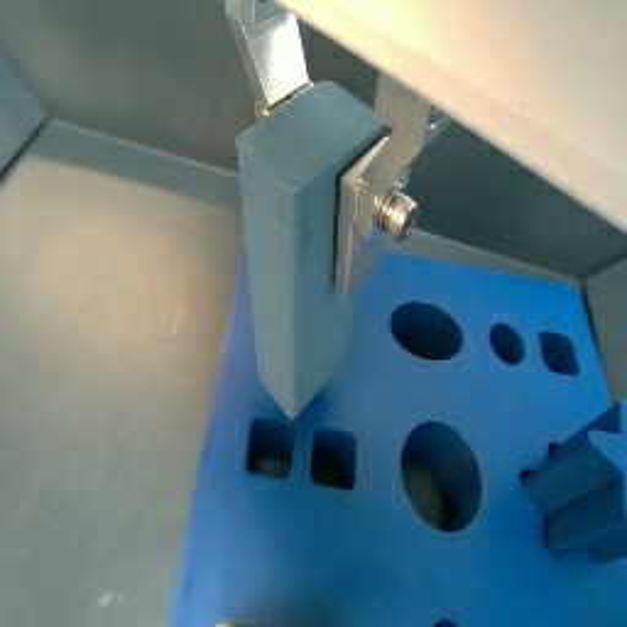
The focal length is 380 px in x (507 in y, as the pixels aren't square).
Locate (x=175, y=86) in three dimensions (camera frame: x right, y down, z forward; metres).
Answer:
(-0.112, -0.145, 0.324)

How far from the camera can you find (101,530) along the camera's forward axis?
21.8 centimetres

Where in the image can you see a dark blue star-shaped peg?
(576,493)

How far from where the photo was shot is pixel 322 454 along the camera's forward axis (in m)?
0.22

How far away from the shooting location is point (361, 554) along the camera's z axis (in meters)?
0.18

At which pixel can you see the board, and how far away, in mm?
[371,527], 183 mm

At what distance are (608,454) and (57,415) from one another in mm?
297

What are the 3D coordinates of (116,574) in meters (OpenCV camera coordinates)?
(-0.105, 0.108, 0.209)

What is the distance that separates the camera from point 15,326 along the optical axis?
0.27 metres

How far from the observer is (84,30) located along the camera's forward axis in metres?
0.32

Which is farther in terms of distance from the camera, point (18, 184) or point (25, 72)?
point (25, 72)

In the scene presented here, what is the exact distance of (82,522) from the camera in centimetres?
21.8

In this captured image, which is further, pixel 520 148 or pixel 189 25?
pixel 189 25

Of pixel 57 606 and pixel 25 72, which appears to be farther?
pixel 25 72

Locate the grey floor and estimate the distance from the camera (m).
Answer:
(108, 393), 0.253 m

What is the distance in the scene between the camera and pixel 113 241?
0.31 m

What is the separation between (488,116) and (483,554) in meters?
0.17

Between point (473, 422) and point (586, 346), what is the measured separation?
95 millimetres

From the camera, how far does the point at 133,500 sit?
226 mm

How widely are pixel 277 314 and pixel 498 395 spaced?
0.481ft
